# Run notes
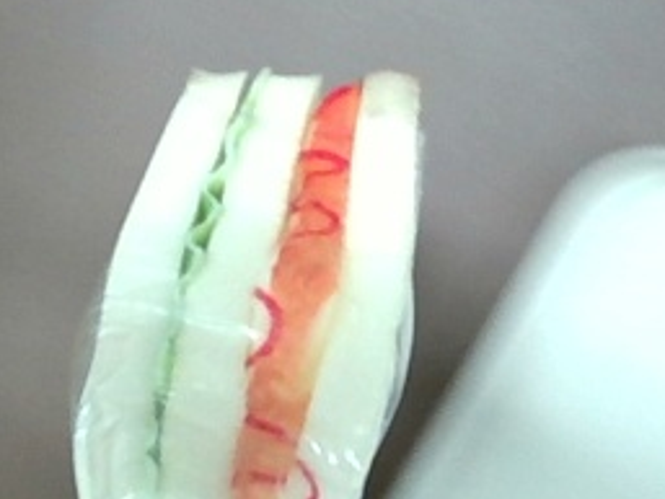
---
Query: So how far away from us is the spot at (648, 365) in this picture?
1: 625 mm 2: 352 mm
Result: 2: 352 mm
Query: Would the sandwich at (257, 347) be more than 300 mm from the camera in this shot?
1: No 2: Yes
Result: 1: No
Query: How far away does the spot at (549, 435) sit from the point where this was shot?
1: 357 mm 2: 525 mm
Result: 1: 357 mm
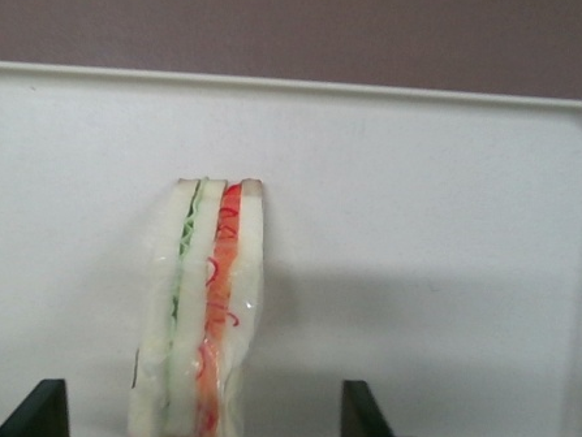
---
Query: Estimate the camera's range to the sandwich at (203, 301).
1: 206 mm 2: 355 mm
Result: 1: 206 mm
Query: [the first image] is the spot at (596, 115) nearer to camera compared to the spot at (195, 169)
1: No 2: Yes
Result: 1: No
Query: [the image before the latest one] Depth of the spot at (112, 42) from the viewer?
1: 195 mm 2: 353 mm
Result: 2: 353 mm
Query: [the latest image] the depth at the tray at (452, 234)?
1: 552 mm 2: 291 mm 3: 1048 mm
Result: 2: 291 mm
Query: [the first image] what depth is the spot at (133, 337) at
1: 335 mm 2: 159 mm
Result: 2: 159 mm
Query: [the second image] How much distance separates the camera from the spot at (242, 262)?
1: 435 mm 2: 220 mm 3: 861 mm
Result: 2: 220 mm
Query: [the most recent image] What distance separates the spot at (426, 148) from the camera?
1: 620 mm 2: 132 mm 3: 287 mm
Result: 3: 287 mm
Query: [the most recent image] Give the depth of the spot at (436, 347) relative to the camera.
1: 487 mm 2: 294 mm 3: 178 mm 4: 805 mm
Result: 2: 294 mm
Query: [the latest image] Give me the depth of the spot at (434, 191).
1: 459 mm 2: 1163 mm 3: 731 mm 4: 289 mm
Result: 4: 289 mm
